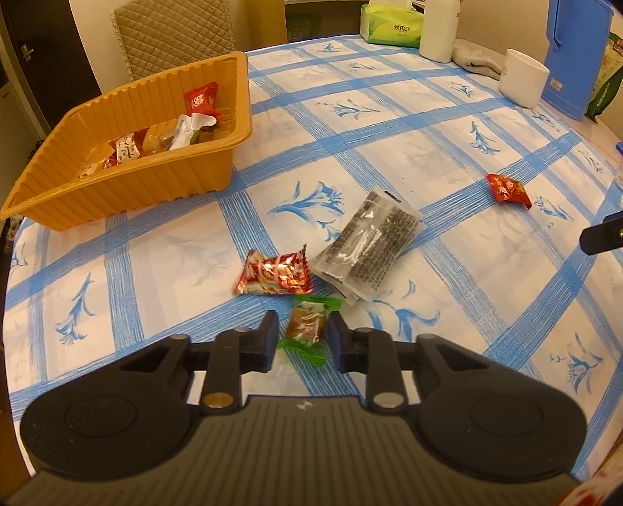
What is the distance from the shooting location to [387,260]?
177 mm

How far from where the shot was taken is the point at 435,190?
0.233 m

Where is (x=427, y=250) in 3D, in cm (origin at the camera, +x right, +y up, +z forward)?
(9.0, -0.3, 19.9)

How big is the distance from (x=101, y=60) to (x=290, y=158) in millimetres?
1242

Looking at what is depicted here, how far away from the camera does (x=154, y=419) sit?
49mm

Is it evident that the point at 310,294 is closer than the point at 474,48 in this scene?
Yes

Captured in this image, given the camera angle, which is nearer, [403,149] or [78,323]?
[78,323]

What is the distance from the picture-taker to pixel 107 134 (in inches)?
12.32

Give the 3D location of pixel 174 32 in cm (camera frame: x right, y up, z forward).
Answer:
(-47.2, 77.6, 76.3)

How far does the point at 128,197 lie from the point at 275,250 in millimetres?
138

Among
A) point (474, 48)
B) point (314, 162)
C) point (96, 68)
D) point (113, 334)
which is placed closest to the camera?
point (113, 334)

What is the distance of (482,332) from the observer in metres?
0.161

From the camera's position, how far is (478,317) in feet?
0.549

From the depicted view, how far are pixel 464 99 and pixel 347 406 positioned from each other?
1.435 feet

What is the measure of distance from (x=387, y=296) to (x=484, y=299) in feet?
0.242

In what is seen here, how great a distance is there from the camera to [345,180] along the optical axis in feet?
0.796

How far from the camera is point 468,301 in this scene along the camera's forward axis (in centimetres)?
17.4

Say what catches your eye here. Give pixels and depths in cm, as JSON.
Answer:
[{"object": "padded chair", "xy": [175, 35], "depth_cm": 77.1}, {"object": "green tissue pack", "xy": [391, 23], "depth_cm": 43.7}, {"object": "orange tray", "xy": [155, 179], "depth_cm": 20.2}, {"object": "white bottle", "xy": [440, 30], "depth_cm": 38.1}, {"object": "green-wrapped candy", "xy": [306, 329], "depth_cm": 15.7}, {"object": "red foil packet", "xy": [274, 274], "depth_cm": 18.0}]
